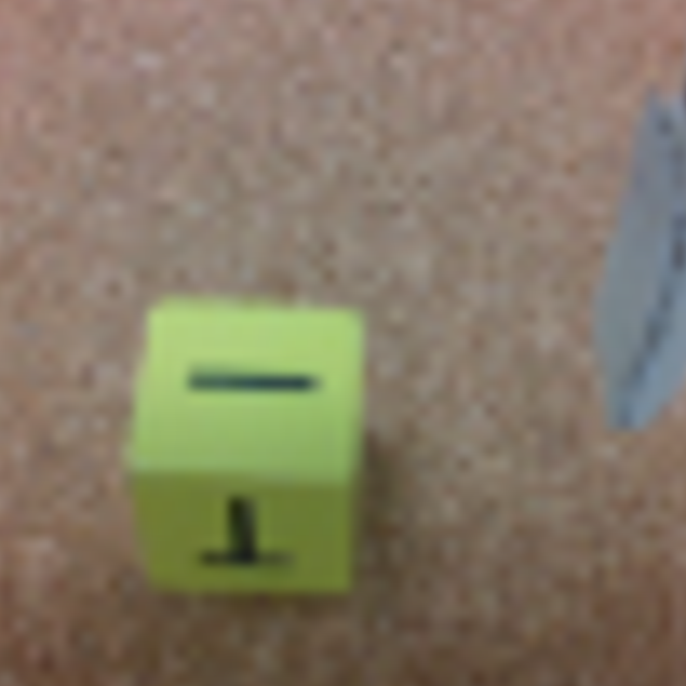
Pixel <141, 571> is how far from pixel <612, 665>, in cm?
7.8
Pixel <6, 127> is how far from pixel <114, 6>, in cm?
4.6
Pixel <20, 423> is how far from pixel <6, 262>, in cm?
4.0
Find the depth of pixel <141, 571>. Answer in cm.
23.6
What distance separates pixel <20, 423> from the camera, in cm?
25.5
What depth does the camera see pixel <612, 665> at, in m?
0.224
